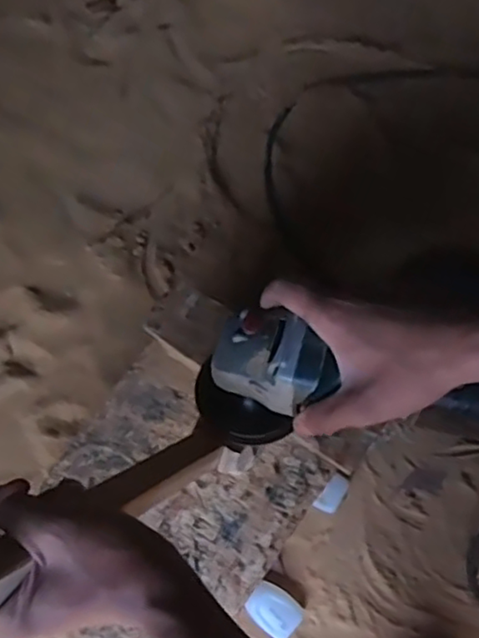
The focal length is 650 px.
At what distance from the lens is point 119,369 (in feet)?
2.545

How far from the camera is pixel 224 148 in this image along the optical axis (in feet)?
2.814

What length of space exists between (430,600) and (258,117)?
619 mm

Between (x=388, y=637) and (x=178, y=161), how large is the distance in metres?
0.617

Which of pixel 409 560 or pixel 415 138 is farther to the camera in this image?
pixel 415 138

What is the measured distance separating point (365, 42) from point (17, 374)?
24.10 inches

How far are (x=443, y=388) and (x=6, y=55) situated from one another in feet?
2.600

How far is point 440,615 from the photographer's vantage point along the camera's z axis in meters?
0.657

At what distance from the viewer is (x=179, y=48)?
2.946 feet

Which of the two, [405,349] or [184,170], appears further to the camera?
[184,170]

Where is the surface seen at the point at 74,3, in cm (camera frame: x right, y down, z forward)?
(-21.7, -41.3, 93.2)

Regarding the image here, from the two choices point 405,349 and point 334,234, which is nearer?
point 405,349

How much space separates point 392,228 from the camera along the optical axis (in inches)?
31.45

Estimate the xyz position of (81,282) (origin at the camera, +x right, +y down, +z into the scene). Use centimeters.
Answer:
(-19.0, -4.1, 81.0)

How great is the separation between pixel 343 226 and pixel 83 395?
14.75 inches

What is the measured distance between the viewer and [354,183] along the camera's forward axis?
2.678 ft

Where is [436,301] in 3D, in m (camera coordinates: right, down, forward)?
(0.237, -0.018, 0.779)

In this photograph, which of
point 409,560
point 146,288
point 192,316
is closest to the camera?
point 192,316

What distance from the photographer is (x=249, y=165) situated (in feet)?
2.786

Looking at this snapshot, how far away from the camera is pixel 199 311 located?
0.612 meters

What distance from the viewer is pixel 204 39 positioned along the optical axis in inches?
35.37

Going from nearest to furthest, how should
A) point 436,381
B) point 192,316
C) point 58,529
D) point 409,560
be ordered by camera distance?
point 58,529 < point 436,381 < point 192,316 < point 409,560

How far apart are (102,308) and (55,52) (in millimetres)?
370
